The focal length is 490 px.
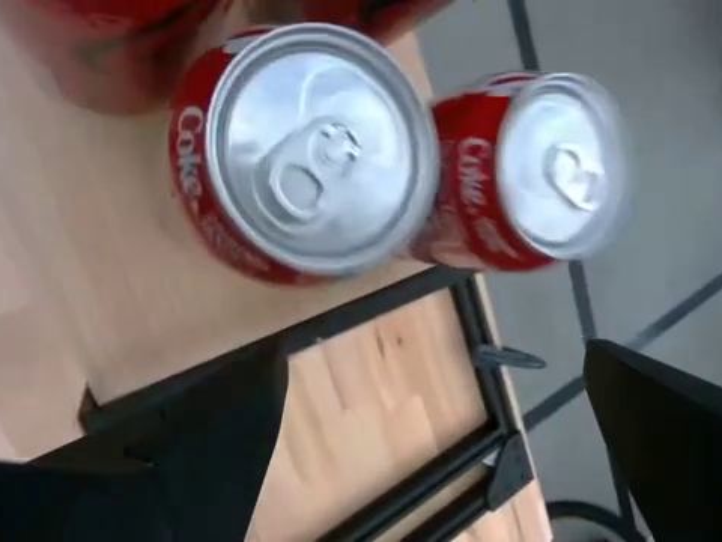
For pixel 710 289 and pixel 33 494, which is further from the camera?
pixel 710 289

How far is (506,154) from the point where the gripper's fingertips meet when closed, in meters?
0.059

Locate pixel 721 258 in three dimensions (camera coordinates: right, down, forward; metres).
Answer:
(1.540, -0.055, 1.969)

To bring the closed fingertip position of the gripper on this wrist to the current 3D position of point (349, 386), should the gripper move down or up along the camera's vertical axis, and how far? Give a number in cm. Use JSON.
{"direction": "down", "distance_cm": 7.8}

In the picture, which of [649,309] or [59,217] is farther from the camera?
[649,309]

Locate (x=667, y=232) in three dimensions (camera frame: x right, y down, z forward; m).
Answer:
(1.183, -0.149, 1.801)

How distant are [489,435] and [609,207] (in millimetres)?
381

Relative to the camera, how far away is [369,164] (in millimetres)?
119

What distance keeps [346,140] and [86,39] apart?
65 mm

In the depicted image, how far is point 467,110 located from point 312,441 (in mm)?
332

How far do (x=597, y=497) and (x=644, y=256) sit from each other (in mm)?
947

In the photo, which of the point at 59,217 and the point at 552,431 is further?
the point at 552,431

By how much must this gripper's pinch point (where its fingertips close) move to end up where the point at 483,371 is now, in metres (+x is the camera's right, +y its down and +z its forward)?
(0.102, 0.079, 0.364)

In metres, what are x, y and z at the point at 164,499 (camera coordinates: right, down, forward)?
(-0.024, 0.028, 0.062)

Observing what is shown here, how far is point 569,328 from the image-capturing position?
1630 mm

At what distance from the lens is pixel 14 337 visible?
1.034 ft

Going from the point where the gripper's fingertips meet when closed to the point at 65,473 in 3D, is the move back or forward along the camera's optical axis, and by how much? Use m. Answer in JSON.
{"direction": "back", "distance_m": 0.061}

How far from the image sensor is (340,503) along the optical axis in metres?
0.422

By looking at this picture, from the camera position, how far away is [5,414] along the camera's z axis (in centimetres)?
31.7

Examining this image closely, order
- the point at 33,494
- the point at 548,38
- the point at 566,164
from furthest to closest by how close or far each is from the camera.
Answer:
1. the point at 548,38
2. the point at 566,164
3. the point at 33,494

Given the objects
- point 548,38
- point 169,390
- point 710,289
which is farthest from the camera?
point 710,289

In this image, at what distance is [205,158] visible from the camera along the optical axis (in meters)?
0.106

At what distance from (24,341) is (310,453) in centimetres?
21.7

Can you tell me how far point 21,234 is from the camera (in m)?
0.191

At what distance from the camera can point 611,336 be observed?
1.716 meters

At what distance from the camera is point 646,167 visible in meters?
1.715

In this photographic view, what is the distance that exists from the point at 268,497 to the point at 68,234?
27.9cm
